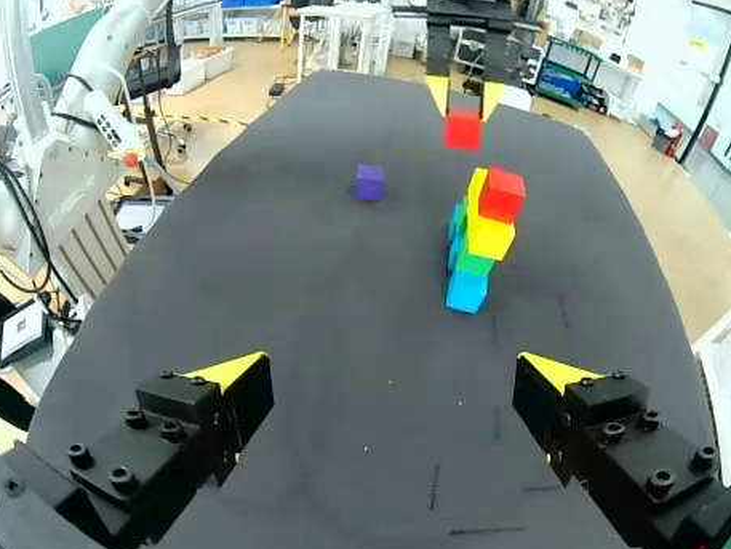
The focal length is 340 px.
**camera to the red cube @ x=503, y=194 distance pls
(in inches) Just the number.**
9.8

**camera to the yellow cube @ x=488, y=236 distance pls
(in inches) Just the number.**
10.4

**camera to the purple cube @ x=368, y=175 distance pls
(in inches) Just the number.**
15.1

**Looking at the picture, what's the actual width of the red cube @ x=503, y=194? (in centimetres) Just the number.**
3.5

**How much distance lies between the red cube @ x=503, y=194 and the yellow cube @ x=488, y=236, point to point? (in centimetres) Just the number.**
3.6

